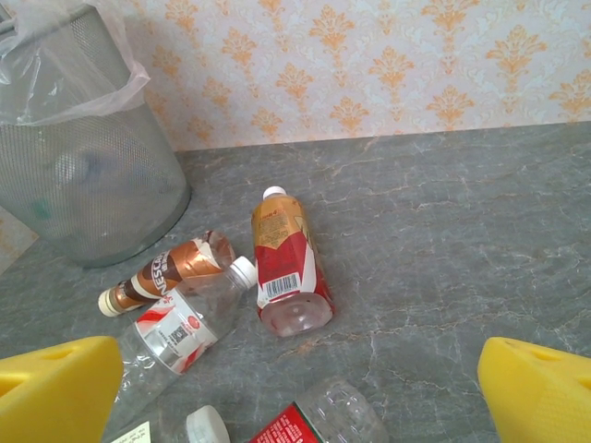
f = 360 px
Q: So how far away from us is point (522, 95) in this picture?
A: 44.7 centimeters
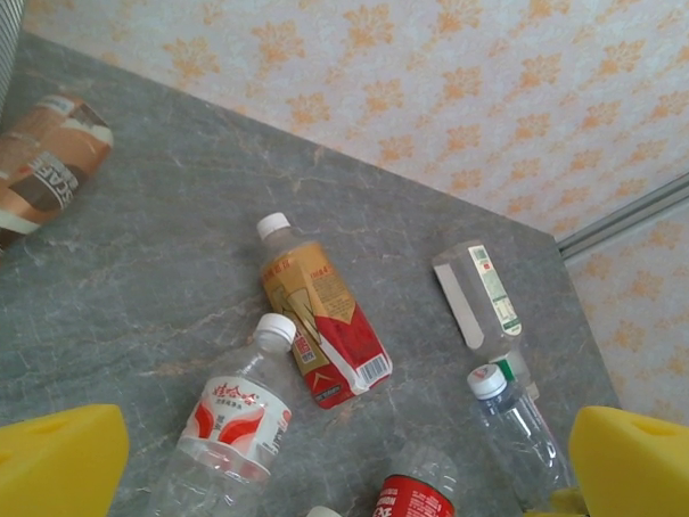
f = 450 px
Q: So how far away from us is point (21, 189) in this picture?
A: 29.6 centimeters
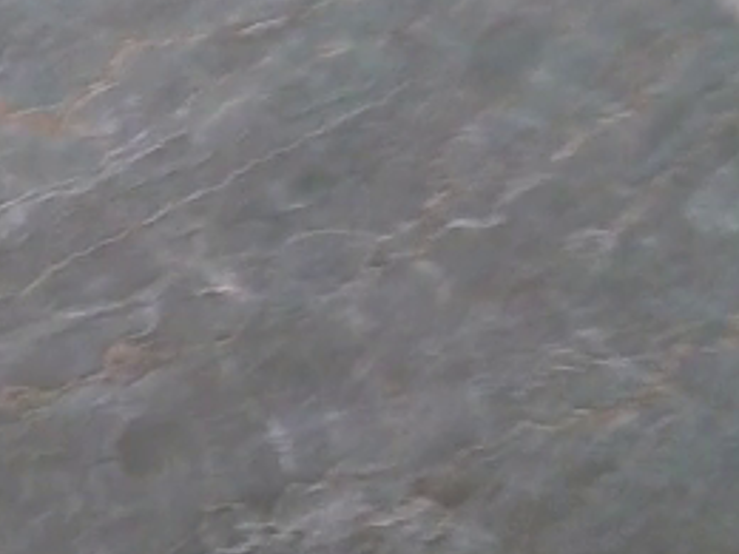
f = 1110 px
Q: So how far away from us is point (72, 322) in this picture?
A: 22.6 centimeters
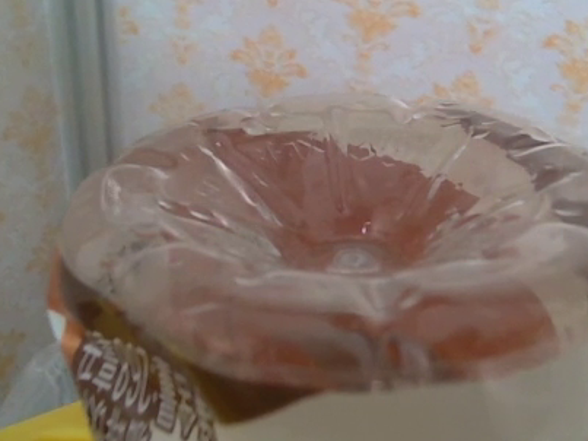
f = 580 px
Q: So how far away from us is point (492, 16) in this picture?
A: 34.7 centimeters
